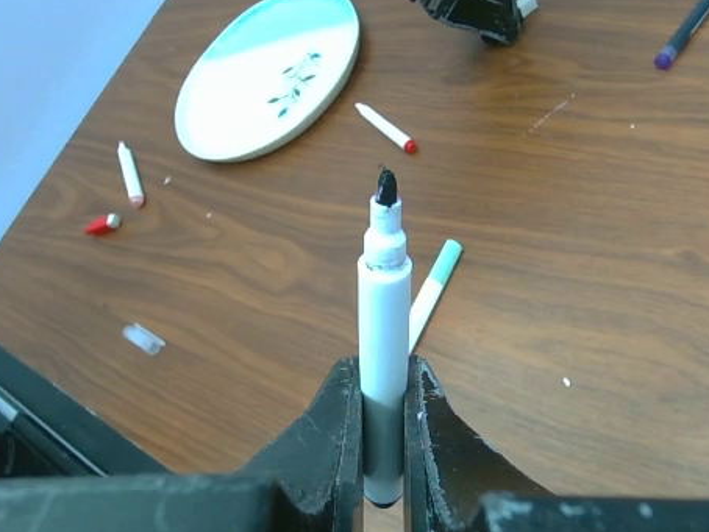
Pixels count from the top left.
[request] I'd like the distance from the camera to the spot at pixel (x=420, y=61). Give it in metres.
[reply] 0.517 m
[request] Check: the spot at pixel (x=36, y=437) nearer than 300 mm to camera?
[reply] nope
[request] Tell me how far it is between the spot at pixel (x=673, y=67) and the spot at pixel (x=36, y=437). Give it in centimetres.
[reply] 57.0 cm
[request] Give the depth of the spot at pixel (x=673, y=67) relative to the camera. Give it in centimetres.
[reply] 39.4 cm
